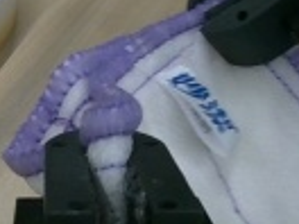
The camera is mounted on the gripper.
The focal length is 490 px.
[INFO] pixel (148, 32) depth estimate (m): 0.12
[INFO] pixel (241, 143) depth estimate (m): 0.11
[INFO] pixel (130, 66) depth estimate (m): 0.11
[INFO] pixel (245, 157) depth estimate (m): 0.11
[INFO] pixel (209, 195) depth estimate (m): 0.10
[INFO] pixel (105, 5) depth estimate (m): 0.22
